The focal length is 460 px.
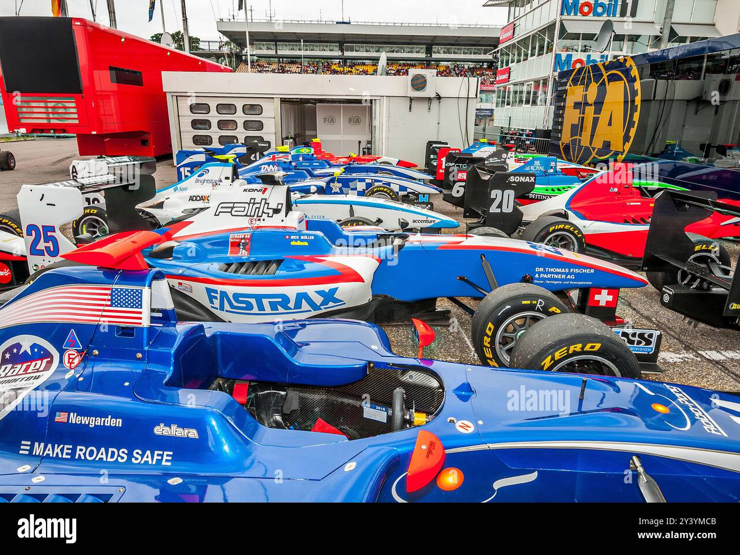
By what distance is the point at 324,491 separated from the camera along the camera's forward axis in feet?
6.08

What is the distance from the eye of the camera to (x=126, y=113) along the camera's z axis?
1795 cm

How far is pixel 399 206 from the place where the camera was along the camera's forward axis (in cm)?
790

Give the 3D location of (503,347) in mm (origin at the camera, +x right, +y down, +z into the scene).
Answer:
(1098, 578, 3812)

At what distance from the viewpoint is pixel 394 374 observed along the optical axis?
2886 mm

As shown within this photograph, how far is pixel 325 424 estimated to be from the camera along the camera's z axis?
105 inches

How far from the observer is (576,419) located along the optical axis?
2.19 metres

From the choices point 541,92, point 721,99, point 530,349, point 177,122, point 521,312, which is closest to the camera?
point 530,349

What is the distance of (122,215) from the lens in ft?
21.9

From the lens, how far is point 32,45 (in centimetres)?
1500

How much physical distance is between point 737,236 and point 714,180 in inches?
115

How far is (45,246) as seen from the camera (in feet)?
16.2

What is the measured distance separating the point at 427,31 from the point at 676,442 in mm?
60527

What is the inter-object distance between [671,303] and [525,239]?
2.25 m

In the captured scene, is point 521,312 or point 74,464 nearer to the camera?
point 74,464

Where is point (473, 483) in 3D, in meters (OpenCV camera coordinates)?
(0.46, 0.92, 2.07)

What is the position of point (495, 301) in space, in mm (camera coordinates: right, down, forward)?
(971, 184, 3589)

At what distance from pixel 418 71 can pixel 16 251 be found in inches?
610

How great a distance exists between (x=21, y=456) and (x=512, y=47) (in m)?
38.7

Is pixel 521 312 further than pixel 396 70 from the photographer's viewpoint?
No

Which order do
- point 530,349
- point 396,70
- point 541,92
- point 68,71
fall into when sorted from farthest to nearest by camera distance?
point 396,70
point 541,92
point 68,71
point 530,349

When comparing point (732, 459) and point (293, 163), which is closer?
point (732, 459)

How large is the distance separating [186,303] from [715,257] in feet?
18.7
